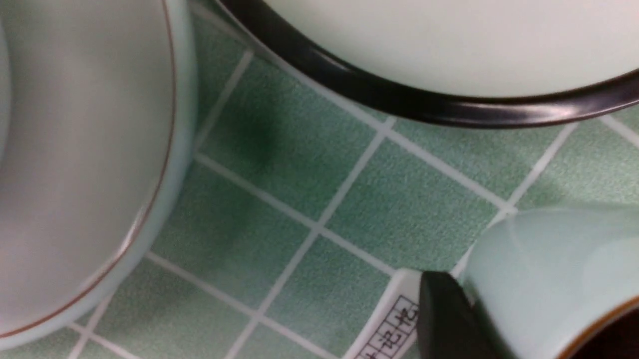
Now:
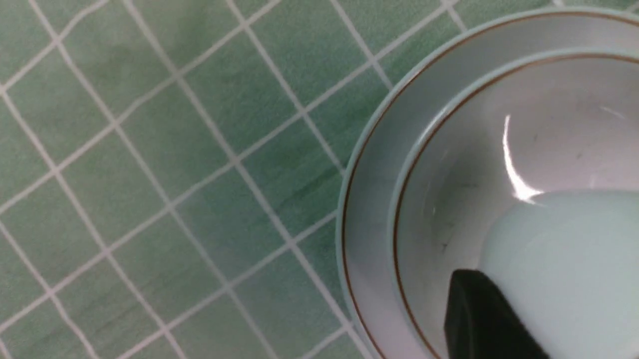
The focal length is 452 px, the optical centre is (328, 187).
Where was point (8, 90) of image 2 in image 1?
out of view
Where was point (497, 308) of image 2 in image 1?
on the gripper
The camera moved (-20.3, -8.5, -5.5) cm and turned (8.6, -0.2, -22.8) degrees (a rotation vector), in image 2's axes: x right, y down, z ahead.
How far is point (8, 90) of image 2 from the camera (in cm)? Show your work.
Match in image 1: out of view, so can't triangulate
Depth ≈ 22.5 cm
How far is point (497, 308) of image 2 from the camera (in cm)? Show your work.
Match in image 1: it moves with the camera, so can't triangulate
Depth ≈ 8.5 cm
